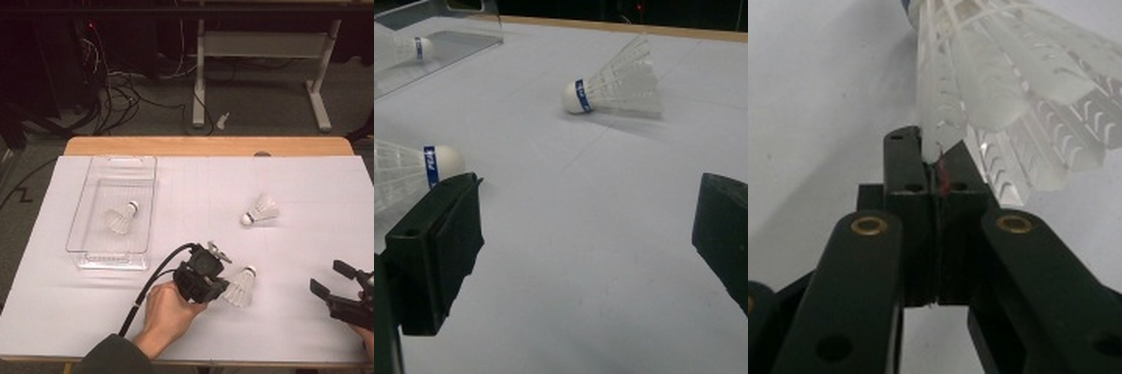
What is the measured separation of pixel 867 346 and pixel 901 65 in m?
0.109

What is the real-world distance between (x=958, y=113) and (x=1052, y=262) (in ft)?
0.144

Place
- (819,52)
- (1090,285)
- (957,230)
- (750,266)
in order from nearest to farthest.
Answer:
(1090,285) → (957,230) → (750,266) → (819,52)

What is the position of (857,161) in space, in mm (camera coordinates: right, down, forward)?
(-25, -8, 130)

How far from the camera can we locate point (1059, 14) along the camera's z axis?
165 millimetres

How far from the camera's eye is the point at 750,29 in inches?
5.12

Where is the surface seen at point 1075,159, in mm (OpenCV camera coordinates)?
(38, -8, 117)

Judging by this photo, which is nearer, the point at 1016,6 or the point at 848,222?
the point at 848,222

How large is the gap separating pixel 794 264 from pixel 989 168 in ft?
0.207

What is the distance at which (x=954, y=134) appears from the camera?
100 mm

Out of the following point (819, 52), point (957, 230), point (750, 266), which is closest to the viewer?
point (957, 230)

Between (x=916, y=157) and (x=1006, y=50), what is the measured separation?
0.033 meters

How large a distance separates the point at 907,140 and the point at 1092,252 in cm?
7.7

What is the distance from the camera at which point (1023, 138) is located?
12.0 centimetres

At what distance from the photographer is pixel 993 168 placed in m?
0.121

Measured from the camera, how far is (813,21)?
13.7 cm

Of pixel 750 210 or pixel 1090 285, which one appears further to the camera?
pixel 750 210

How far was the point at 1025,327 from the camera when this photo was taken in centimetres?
6.3

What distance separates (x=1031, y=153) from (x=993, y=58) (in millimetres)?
32

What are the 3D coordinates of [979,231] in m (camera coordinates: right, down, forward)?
(0.008, 0.009, 0.081)

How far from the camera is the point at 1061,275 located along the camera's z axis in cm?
6.8

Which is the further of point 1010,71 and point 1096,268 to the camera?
point 1096,268

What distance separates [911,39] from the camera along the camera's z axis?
0.145m
